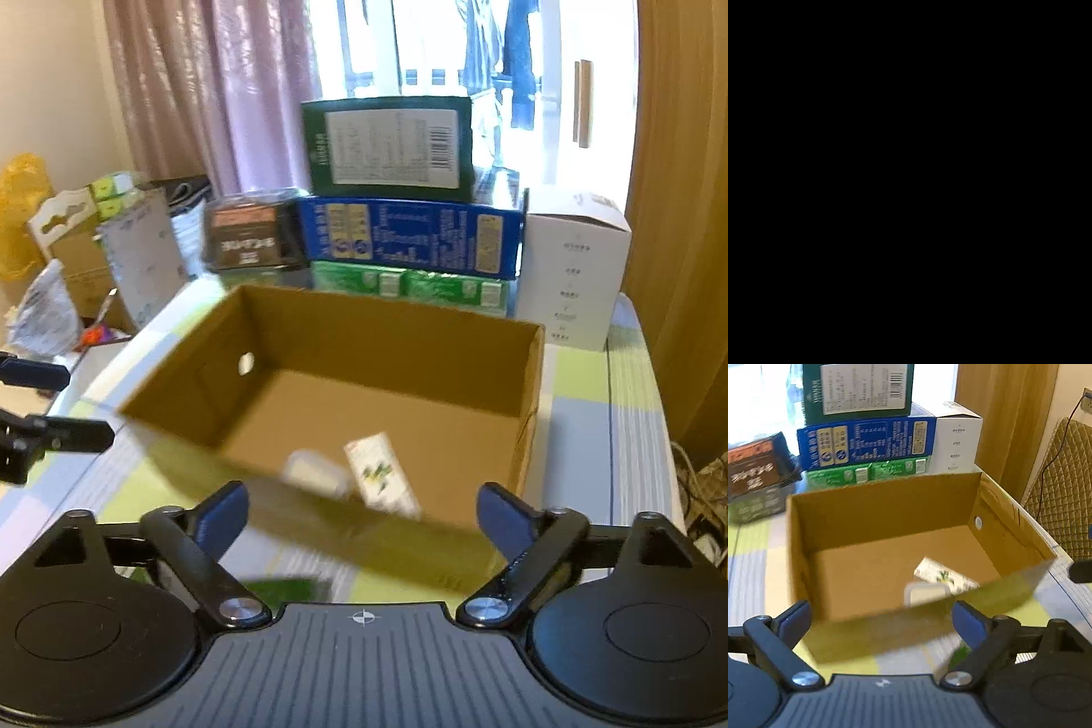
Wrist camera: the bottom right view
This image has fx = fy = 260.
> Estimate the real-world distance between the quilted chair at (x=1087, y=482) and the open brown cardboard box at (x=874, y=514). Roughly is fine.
around 80 centimetres
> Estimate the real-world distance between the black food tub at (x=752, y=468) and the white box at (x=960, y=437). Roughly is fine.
around 45 centimetres
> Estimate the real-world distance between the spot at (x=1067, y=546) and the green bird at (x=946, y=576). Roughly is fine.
around 75 centimetres
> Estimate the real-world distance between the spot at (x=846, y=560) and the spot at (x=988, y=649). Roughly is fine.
around 38 centimetres
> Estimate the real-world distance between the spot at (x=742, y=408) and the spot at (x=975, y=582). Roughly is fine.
around 156 centimetres
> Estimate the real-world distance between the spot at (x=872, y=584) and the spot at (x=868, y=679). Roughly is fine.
around 36 centimetres
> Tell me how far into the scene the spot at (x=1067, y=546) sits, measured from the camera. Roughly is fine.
around 89 centimetres
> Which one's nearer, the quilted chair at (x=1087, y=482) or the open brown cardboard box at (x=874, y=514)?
the open brown cardboard box
